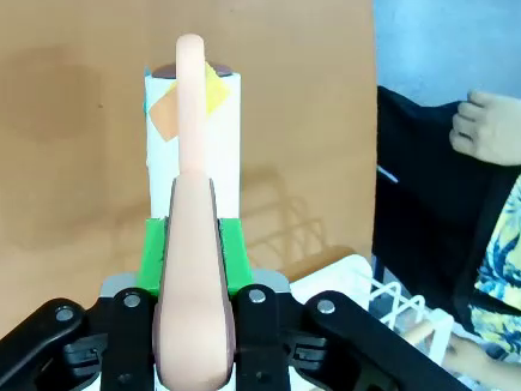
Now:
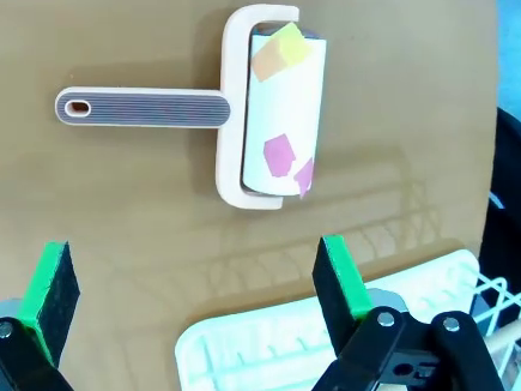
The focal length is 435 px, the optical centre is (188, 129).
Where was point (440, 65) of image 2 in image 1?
[313, 82]
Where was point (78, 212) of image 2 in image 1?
out of view
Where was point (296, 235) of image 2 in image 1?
hidden
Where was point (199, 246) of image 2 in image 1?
[81, 288]
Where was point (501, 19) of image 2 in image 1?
[385, 2]
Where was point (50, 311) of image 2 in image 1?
on the gripper
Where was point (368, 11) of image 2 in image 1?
[233, 37]
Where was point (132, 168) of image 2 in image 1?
[2, 223]
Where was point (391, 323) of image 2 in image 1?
on the gripper
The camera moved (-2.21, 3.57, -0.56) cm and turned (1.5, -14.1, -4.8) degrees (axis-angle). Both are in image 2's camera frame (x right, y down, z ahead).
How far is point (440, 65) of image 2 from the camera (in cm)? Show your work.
In image 1: (313, 82)
Lens distortion: too large to triangulate
Depth by eye ≈ 31.8 cm
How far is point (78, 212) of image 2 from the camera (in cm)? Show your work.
In image 1: out of view, so can't triangulate
Depth by eye ≈ 30.0 cm
